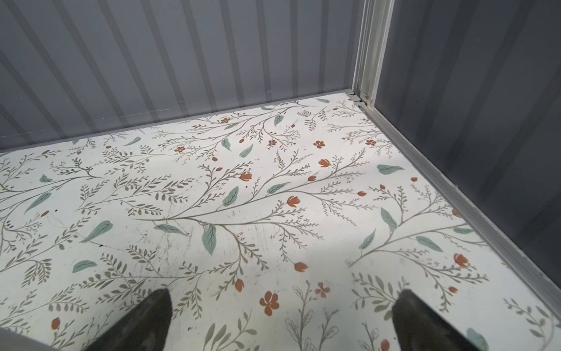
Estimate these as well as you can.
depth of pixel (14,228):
271 millimetres.
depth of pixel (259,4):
368 millimetres.
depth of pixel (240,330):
184 millimetres.
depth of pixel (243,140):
361 millimetres.
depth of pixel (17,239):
260 millimetres.
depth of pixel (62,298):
211 millimetres.
